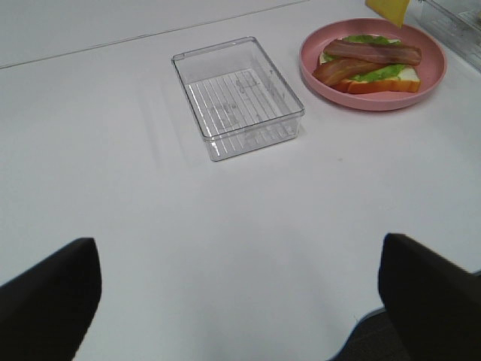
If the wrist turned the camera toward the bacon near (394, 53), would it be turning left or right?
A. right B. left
A
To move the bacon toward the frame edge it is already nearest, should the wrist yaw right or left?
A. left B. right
A
